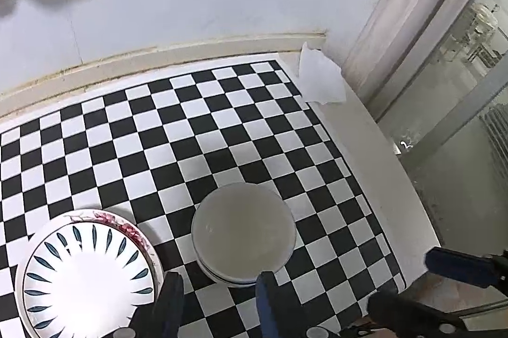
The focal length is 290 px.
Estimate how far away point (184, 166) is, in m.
0.432
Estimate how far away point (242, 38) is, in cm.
51.7
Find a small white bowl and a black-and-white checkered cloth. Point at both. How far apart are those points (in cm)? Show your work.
Small white bowl: at (243, 225), depth ≈ 30.1 cm
Black-and-white checkered cloth: at (143, 153), depth ≈ 43.4 cm
Offset across the image ≈ 17.4 cm
Depth offset = 43.4 − 30.1 = 13.3 cm
Straight-line distance = √(offset across the image² + depth offset²) = √(17.4² + 13.3²) = 21.9 cm
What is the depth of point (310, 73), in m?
0.530
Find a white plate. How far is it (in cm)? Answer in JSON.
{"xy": [85, 272], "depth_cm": 33.5}
